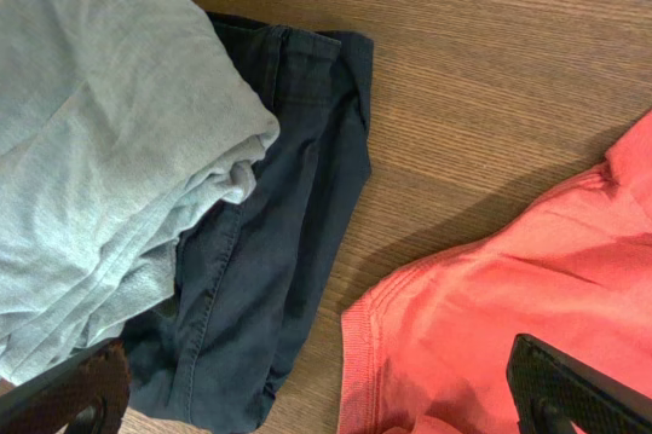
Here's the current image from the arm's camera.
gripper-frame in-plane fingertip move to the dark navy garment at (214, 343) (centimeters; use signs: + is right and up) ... [-5.6, -7.8]
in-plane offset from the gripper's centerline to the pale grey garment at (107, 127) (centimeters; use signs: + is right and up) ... [-9.9, 3.1]
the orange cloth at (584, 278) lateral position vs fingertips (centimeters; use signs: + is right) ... 14.4
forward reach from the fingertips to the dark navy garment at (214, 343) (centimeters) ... 8.6
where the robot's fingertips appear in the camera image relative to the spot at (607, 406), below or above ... above
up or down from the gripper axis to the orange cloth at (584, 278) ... down
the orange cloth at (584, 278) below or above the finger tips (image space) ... above
